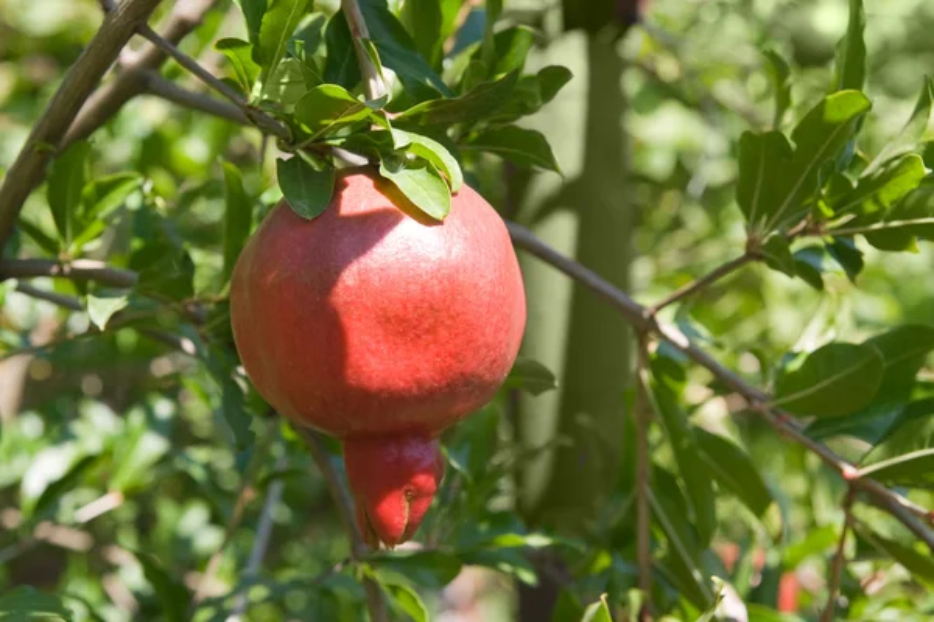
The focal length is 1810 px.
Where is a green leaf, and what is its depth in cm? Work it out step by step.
Position in the image: (682, 443)
Edge pixels: (657, 356), (709, 543)
Size in the image = √((709 − 657)² + (543 − 356)²) = 194 px
Actual size ≈ 7.2 cm
Depth = focal length × actual size / size in the image = 1810 × 7.2 / 194 = 67.2 cm
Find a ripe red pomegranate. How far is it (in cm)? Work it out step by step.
Position in the image: (380, 331)
Edge pixels: (365, 170), (402, 540)
Size in the image = √((402 − 365)² + (540 − 170)²) = 372 px
Actual size ≈ 10.4 cm
Depth = focal length × actual size / size in the image = 1810 × 10.4 / 372 = 50.6 cm
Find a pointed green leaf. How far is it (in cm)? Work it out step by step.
Position in the image: (235, 216)
Edge pixels: (226, 280), (235, 167)
Size in the image = √((235 − 226)² + (280 − 167)²) = 113 px
Actual size ≈ 4.0 cm
Depth = focal length × actual size / size in the image = 1810 × 4.0 / 113 = 64.1 cm
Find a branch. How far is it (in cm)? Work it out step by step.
Position in the image: (215, 84)
Edge pixels: (140, 27), (290, 139)
Size in the image = √((290 − 140)² + (139 − 27)²) = 187 px
Actual size ≈ 5.6 cm
Depth = focal length × actual size / size in the image = 1810 × 5.6 / 187 = 54.2 cm
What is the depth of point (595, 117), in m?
0.868
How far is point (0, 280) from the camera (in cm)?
61.9
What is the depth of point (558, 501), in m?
0.850
